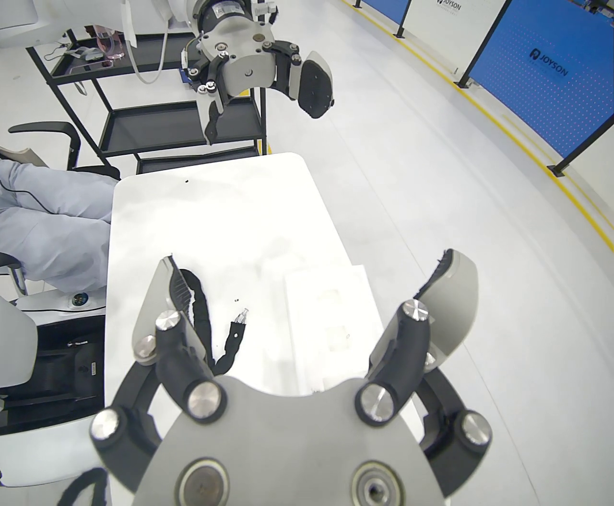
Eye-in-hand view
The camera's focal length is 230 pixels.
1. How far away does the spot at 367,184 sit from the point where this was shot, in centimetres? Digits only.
160.6
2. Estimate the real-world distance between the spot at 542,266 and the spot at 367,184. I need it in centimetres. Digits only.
131.1
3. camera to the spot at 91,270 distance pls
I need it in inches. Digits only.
26.3
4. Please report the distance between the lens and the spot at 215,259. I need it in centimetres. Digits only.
58.4
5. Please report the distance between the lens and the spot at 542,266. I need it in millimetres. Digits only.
1427
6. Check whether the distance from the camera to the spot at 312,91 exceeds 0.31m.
No
